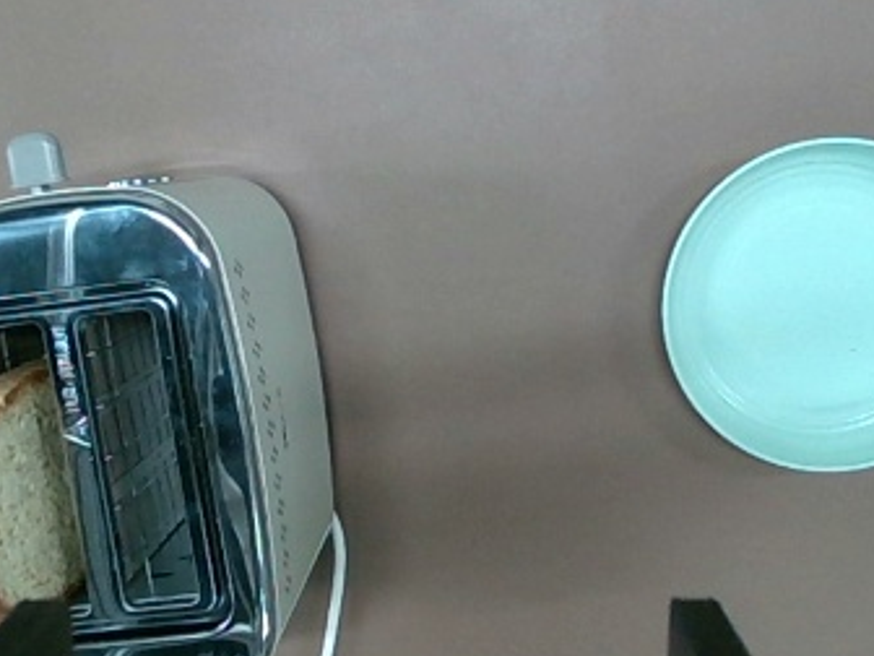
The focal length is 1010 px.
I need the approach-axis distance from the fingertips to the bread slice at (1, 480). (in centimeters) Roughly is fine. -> Looks like 27 centimeters.
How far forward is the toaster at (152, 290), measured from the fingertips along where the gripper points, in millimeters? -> 286 millimeters in the pointing direction.
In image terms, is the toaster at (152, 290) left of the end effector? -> Yep.
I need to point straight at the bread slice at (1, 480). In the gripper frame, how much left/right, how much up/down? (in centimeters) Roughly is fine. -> Move the gripper 18 centimeters to the left and 7 centimeters down.
